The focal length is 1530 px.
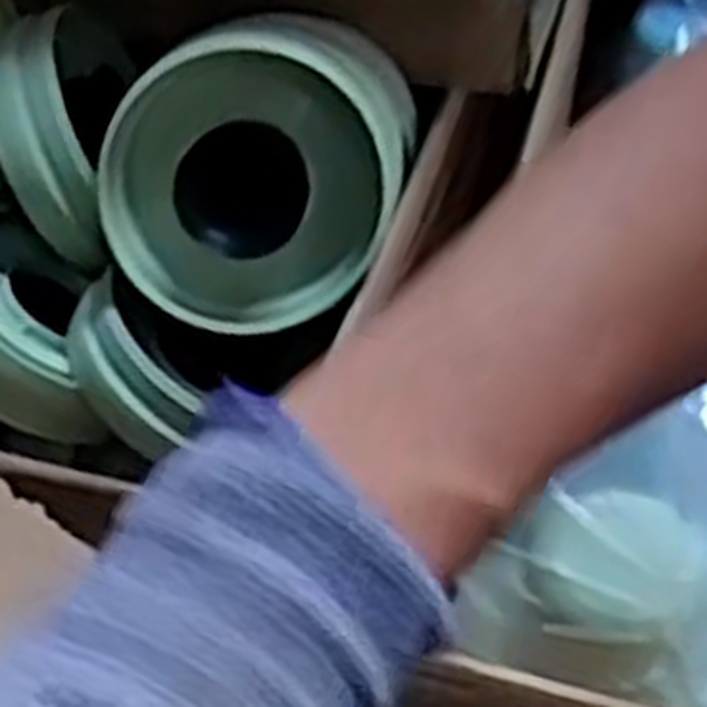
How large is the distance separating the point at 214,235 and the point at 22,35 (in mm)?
161

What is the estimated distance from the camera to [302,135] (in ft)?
2.263

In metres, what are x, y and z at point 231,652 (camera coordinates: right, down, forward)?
(-0.021, 0.051, 0.261)

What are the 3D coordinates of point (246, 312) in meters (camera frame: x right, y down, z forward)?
(-0.050, -0.019, 0.710)

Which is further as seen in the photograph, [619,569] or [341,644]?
[619,569]

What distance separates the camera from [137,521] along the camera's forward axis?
283 mm

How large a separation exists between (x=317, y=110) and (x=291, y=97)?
1.5 cm

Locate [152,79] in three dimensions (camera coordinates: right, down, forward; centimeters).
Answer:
(-8.8, -12.0, 66.6)

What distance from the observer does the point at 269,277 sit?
0.705 meters

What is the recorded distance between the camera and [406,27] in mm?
750

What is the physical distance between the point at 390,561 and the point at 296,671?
2.8 centimetres

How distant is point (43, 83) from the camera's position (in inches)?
28.92

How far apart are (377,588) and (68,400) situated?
469mm

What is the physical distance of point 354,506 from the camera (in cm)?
28.0

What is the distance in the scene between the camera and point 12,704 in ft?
0.821

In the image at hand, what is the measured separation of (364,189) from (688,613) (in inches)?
9.10

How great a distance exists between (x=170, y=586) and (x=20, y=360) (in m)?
0.467

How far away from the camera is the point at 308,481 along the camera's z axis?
0.927ft

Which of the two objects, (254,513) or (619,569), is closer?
(254,513)

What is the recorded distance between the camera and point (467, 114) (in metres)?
0.764
